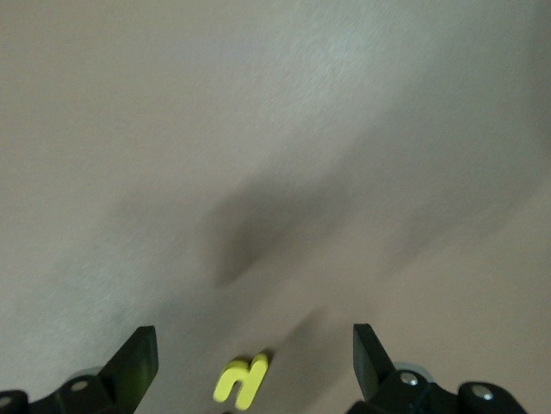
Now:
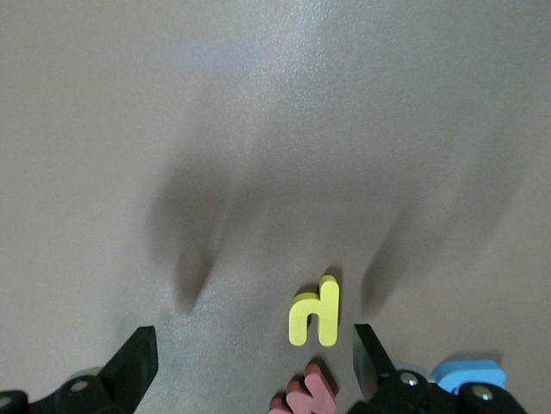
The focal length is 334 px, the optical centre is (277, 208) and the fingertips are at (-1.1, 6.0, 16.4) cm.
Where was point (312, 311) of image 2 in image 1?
[240, 379]
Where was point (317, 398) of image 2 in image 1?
out of view
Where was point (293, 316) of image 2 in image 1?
[224, 377]
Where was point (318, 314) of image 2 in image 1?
[244, 383]
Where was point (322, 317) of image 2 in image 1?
[245, 387]
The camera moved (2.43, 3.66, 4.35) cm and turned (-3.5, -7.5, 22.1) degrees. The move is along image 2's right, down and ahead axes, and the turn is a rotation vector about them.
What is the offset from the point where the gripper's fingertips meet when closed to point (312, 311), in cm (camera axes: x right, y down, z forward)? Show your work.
Same point in image 1: (240, 379)
Lens distortion: small
Without the rotation = (240, 379) rotated by (3.5, 7.5, -22.1) degrees = (345, 349)
Disparity in y = 349 - 311 = 38 px
Pixels from centre = 349 - 208 = 141 px
Depth = (focal length * move down - pixels from centre * move ahead) / disparity = (334 * 3.66 - 141 * 4.35) / 38 = (1222.44 - 613.35) / 38 = 609.09 / 38 = 16.0 cm
Right of the camera = (x - centre x) * depth / focal length = (312 - 277) * 16.0 / 334 = 1.7 cm
Down from the camera = (y - centre y) * depth / focal length = (311 - 208) * 16.0 / 334 = 4.9 cm
From the fingertips = (right, down, depth) - fingertips = (1.7, 4.9, 16.0) - (-1.1, 6.0, 16.4) = (2.8, -1.1, -0.4) cm
If I closed now, would that point be between the fingertips? maybe
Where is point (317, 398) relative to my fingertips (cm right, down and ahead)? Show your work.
Same point in image 1: out of view, so can't triangulate
Depth by eye: about 16.6 cm
Right of the camera = (x - centre x) * depth / focal length = (317 - 277) * 16.6 / 334 = 2.0 cm
Down from the camera = (y - centre y) * depth / focal length = (398 - 208) * 16.6 / 334 = 9.4 cm
From the fingertips = (right, down, depth) - fingertips = (2.0, 9.4, 16.6) - (-1.1, 6.0, 16.4) = (3.1, 3.4, 0.2) cm
If I closed now, would that point be between the fingertips? no
